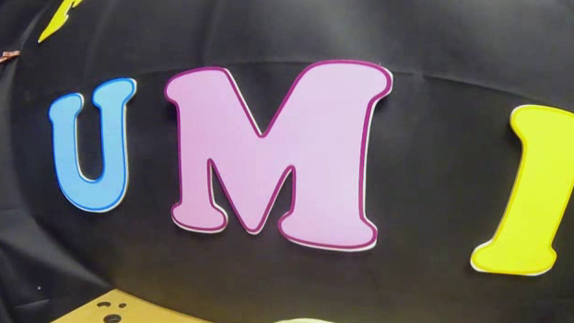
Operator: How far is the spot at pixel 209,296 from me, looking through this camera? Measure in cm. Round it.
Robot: About 56 cm.
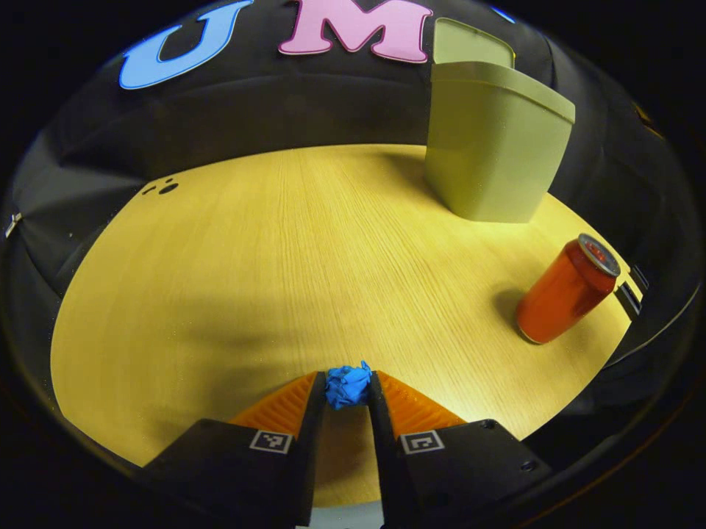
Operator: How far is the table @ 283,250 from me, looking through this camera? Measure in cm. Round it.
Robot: About 26 cm.
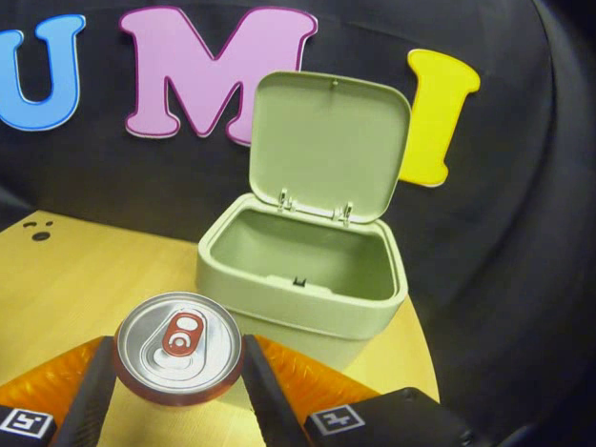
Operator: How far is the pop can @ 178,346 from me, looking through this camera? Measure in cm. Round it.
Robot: About 11 cm.
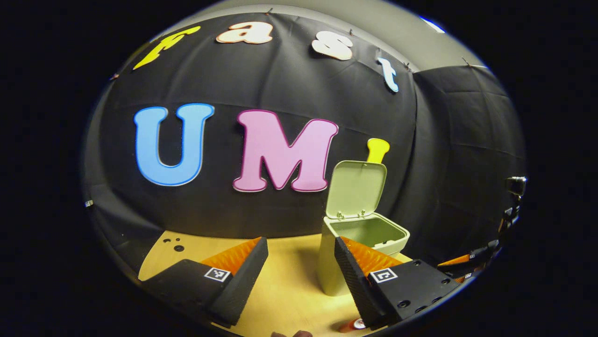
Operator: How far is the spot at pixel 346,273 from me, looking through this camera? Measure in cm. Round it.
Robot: About 9 cm.
